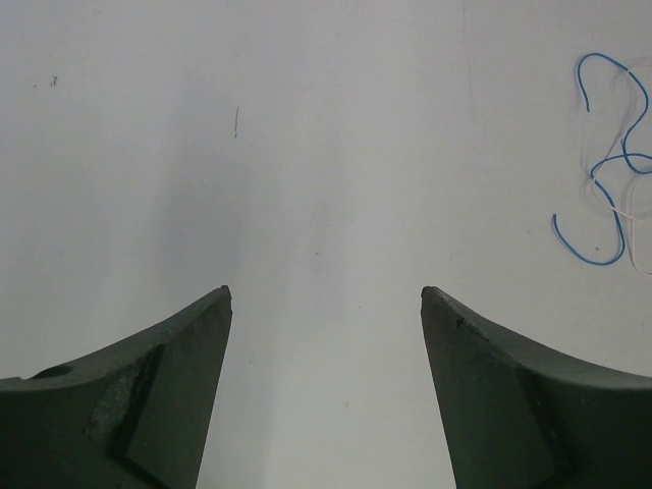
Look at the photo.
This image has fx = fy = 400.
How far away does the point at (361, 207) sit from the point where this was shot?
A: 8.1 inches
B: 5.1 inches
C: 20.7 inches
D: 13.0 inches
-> D
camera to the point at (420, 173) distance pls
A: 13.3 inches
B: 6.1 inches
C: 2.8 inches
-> A
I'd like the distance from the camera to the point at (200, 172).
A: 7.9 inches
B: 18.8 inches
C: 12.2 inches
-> C
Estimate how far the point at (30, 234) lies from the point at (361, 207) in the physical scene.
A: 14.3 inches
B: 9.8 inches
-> B
